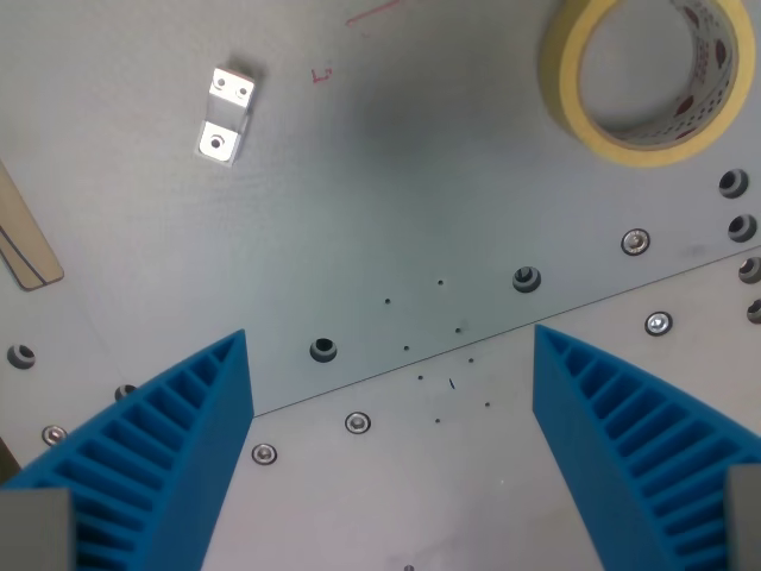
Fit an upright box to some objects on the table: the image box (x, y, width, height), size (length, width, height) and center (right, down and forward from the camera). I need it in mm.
1. silver metal bracket: [197, 68, 59, 97], [49, 23, 30], [-83, -94, 399] mm

